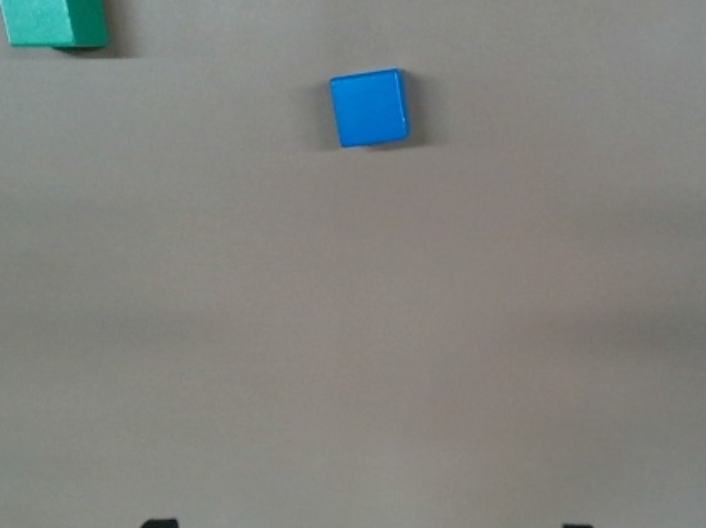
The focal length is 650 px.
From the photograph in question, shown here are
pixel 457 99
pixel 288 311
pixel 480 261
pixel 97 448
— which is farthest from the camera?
pixel 97 448

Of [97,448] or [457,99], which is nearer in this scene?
[457,99]

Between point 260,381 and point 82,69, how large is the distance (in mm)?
300

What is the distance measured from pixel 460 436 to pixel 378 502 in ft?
0.366

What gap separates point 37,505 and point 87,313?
0.236m

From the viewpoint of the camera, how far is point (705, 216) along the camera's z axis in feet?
1.661

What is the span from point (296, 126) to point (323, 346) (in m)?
0.194

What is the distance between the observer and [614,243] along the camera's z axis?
52.4 centimetres

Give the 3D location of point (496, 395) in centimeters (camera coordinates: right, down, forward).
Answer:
(13.2, 12.1, 58.1)

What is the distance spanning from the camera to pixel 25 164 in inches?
22.68

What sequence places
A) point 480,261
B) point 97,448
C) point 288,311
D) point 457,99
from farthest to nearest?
point 97,448 → point 288,311 → point 480,261 → point 457,99

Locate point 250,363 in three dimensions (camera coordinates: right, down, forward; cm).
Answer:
(-9.3, 9.2, 60.5)

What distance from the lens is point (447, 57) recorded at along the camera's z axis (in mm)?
501

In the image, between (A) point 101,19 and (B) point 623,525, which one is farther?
(B) point 623,525

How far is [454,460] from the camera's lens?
0.607 metres

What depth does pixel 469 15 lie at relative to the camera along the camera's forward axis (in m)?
0.490

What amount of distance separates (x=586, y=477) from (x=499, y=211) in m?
0.277

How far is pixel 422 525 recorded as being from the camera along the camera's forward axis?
635mm

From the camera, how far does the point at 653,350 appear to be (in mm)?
547

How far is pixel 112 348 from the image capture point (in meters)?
0.620

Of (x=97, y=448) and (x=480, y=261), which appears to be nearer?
(x=480, y=261)

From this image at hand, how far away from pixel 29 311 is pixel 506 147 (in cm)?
45.1

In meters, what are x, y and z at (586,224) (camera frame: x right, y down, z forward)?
(0.194, -0.033, 0.523)
